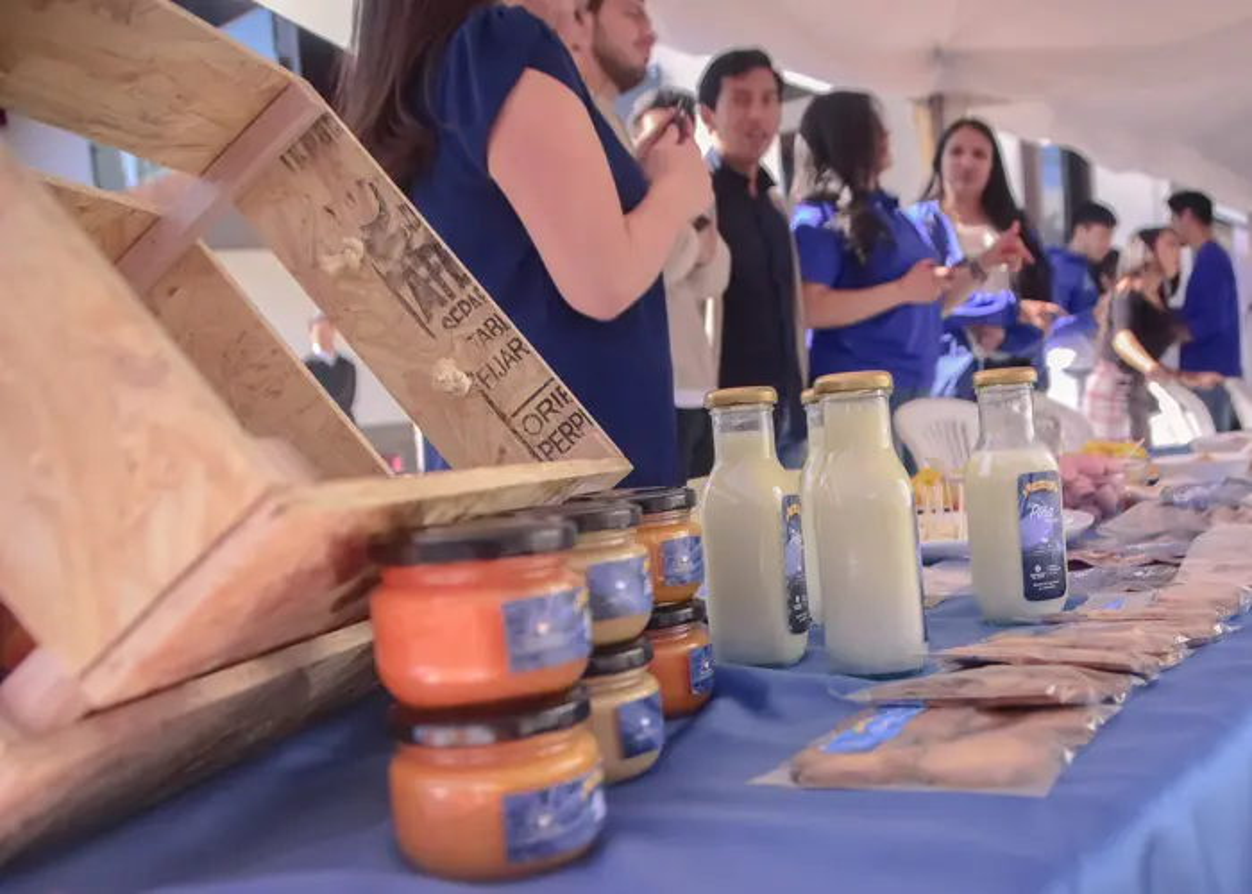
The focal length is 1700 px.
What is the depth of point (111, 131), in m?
0.845
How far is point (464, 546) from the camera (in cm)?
64.6
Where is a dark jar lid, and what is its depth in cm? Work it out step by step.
Location: (476, 542)
Edge pixels: (371, 551), (575, 531)
Apparent size = sqrt((575 - 371)^2 + (551 - 531)^2) = 205 px
Physical size: about 7.9 cm
Depth = focal length * physical size / apparent size = 1700 * 7.9 / 205 = 65.5 cm
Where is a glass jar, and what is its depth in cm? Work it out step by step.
Location: (868, 533)
Edge pixels: (850, 372), (879, 676)
Apparent size = sqrt((879 - 850)^2 + (676 - 372)^2) = 305 px
Physical size: about 16.0 cm
Depth = focal length * physical size / apparent size = 1700 * 16.0 / 305 = 89.2 cm
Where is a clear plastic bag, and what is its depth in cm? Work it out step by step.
Location: (947, 751)
Edge pixels: (757, 780), (1115, 712)
Apparent size = sqrt((1115 - 757)^2 + (780 - 712)^2) = 364 px
Physical size: about 15.4 cm
Depth = focal length * physical size / apparent size = 1700 * 15.4 / 364 = 71.9 cm
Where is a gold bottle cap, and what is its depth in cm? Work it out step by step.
Location: (854, 383)
Edge pixels: (814, 385), (891, 379)
Apparent size = sqrt((891 - 814)^2 + (385 - 379)^2) = 77 px
Physical size: about 4.0 cm
Depth = focal length * physical size / apparent size = 1700 * 4.0 / 77 = 88.3 cm
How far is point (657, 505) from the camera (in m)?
0.826
